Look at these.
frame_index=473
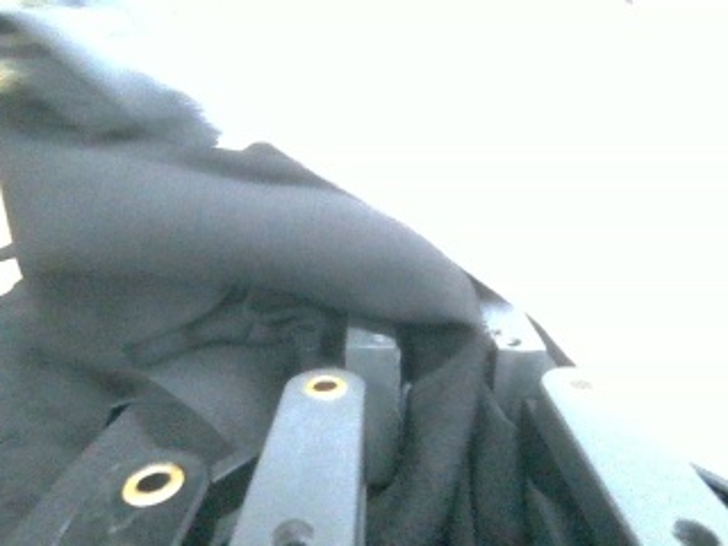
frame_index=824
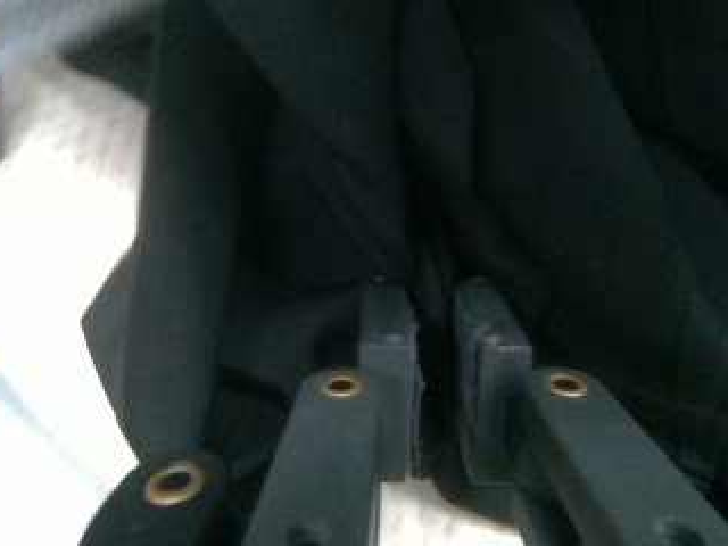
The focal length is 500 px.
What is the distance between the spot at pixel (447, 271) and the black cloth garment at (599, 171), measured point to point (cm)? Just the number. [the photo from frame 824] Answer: 3.2
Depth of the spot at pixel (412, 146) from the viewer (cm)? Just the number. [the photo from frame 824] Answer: 9.3
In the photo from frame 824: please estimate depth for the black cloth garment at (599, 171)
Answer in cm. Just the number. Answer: 8.4
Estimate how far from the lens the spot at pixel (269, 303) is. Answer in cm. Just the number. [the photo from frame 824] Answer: 9.8
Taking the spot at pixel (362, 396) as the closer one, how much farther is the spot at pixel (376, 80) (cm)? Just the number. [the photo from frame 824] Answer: 2.2
